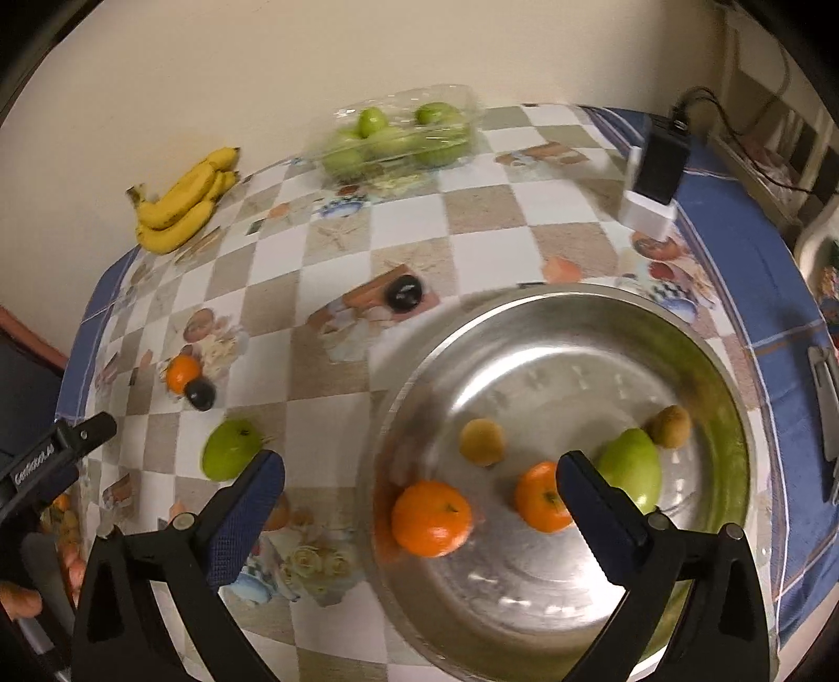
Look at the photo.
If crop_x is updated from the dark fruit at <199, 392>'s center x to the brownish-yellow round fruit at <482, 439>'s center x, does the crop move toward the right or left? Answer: Right
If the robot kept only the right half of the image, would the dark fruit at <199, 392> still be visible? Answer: No
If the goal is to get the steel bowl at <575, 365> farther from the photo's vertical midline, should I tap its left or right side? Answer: Left
